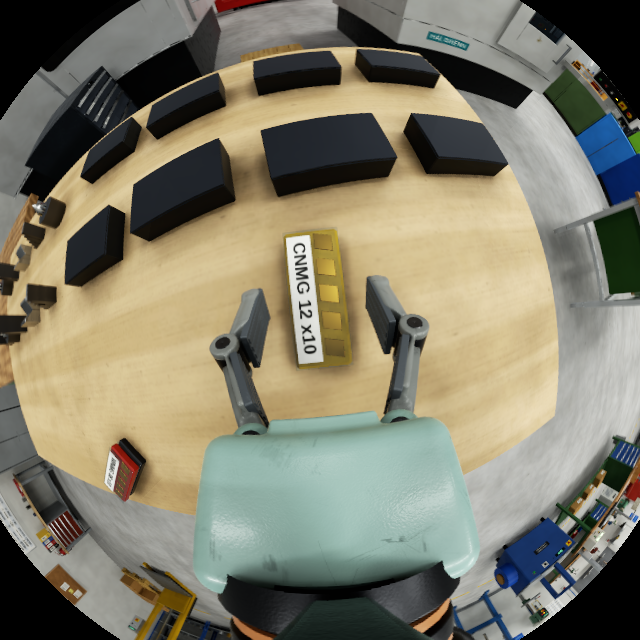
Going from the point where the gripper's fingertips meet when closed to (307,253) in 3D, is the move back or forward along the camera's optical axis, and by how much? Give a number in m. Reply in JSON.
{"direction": "forward", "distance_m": 0.019}

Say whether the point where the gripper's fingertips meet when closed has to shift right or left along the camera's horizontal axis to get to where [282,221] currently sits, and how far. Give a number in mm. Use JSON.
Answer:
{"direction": "left", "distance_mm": 28}

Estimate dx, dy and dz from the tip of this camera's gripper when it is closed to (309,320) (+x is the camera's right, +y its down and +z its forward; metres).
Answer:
(-0.005, 0.008, 0.019)

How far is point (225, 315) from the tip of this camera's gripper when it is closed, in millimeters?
82

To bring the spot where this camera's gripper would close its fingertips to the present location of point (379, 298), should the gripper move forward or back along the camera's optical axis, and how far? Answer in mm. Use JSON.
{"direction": "back", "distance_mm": 19}

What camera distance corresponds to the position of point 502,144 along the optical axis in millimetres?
1127

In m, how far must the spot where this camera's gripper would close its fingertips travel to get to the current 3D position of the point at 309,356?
0.04

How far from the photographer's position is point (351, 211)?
0.556ft

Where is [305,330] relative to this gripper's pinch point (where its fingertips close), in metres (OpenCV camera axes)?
(-0.008, 0.015, 0.019)

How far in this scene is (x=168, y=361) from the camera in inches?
6.78

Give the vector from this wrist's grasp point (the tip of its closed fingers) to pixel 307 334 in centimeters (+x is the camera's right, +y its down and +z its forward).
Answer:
(-0.7, 1.8, 1.9)

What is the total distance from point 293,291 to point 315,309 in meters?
0.02

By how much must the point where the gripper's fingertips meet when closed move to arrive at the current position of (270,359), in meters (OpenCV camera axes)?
(-0.036, 0.038, 0.035)

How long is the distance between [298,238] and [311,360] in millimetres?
87

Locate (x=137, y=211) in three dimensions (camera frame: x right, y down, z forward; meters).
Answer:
(-0.165, -0.098, 0.142)

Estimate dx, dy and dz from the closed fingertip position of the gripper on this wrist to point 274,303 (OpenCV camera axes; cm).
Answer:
(-3.3, -0.5, 3.4)

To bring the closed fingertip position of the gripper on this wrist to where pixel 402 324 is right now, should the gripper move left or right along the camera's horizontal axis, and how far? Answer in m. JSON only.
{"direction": "right", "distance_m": 0.040}

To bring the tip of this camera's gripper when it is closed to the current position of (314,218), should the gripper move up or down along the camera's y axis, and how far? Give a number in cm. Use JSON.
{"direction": "up", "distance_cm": 7.4}

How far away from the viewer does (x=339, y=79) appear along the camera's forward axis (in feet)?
0.52

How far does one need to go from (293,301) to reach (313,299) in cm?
1.4
